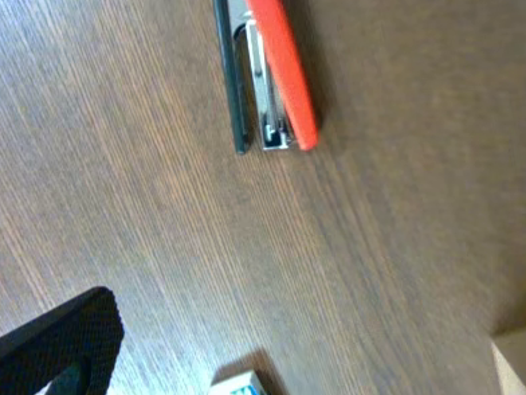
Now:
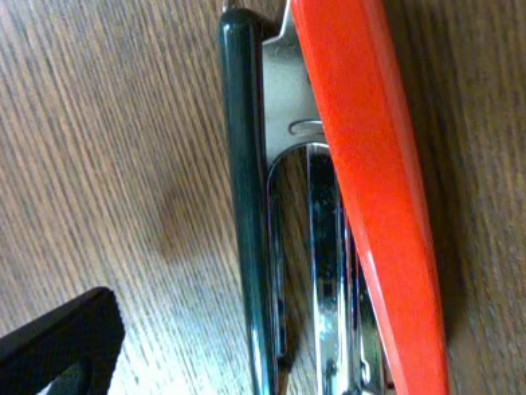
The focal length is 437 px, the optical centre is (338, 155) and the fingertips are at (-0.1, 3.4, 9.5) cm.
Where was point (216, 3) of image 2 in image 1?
out of view
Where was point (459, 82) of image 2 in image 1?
[309, 2]
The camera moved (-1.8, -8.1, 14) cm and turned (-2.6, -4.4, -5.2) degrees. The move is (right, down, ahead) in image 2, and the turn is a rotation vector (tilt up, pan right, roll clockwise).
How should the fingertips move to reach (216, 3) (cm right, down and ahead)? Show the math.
Match in image 1: out of view, so can't triangulate
Depth by eye ≈ 10.0 cm
Right of the camera = (x - centre x) × depth / focal length = (216 - 338) × 10.0 / 437 = -2.8 cm
Down from the camera = (y - centre y) × depth / focal length = (3 - 155) × 10.0 / 437 = -3.5 cm
From the fingertips = (right, down, depth) - fingertips = (-2.8, -3.5, 10.0) - (-0.1, 3.4, 9.5) = (-2.7, -6.9, 0.5) cm
Between the fingers? no
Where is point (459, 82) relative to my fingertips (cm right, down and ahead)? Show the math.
Match in image 1: (309, 2)
Lens distortion: small
With the camera's turn undone = (309, 2) rotated by (2.6, 4.4, 5.2) degrees = (357, -21)
Parallax in y = -21 - 82 = -103 px
Pixels from centre = -21 - 155 = -176 px
Depth = (focal length × move down - pixels from centre × move ahead) / parallax = (437 × (-8.1) - (-176) × 14) / (-103) = (-3539.7 - (-2464)) / (-103) = -1075.7 / (-103) = 10.4 cm
Right of the camera = (x - centre x) × depth / focal length = (459 - 338) × 10.4 / 437 = 2.9 cm
Down from the camera = (y - centre y) × depth / focal length = (82 - 155) × 10.4 / 437 = -1.7 cm
From the fingertips = (right, down, depth) - fingertips = (2.9, -1.7, 10.4) - (-0.1, 3.4, 9.5) = (3.0, -5.1, 0.9) cm
Between the fingers? no
